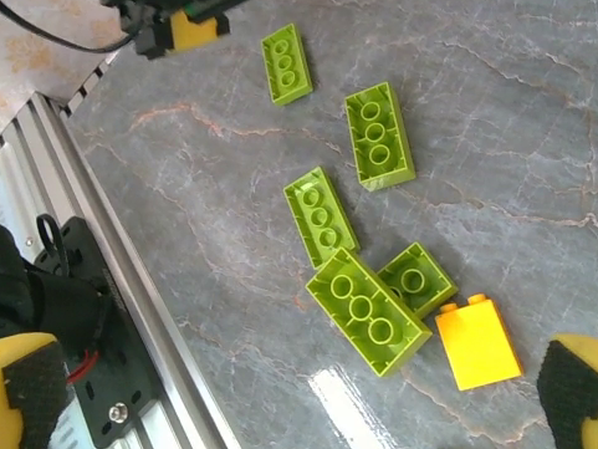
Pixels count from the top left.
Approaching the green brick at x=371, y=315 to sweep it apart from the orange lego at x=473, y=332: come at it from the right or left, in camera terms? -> Right
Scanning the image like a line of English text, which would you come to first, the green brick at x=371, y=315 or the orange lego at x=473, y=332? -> The green brick
